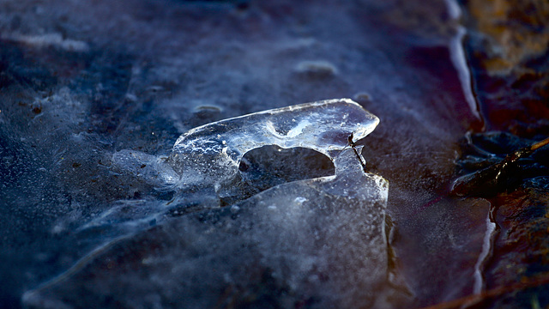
Question: What distance separates the surface at 111,125 from the translucent ice fragment @ 268,130 in inches? Number only.
Answer: 3.1

Question: What distance separates the surface at 210,158 from the surface at 203,71 in inches? Number only.
Answer: 3.6

Question: Give the depth of the translucent ice fragment @ 268,130 relative to the camera. [inches] Number only.
Answer: 9.8

Question: Tell me the distance between the camera and the surface at 260,121. [inches] Number only.
Answer: 10.0

